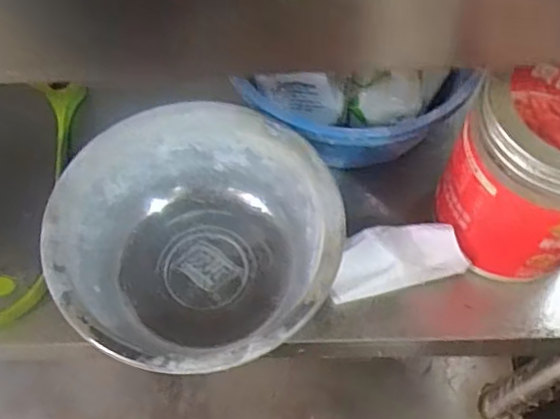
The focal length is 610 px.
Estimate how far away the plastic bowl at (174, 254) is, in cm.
36.4
